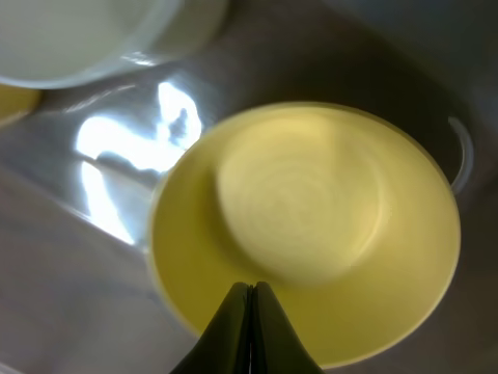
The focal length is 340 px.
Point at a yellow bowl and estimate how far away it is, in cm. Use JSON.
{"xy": [353, 313], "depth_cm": 16.5}
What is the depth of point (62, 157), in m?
0.17
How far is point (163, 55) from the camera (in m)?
0.15
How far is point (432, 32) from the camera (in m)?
0.14
